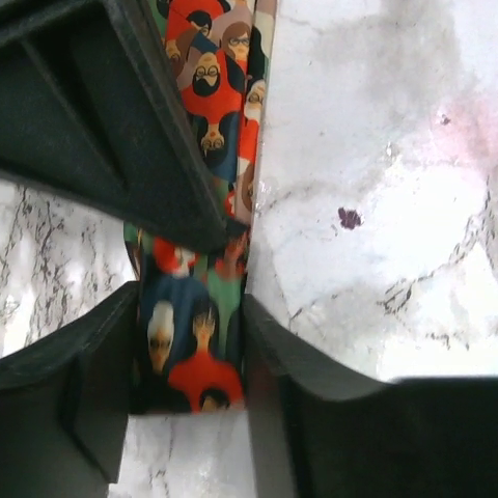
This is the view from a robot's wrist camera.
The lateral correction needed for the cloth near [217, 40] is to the right.
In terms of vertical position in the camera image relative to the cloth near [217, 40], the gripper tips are further down.
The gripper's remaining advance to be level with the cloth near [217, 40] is 0.07 metres.
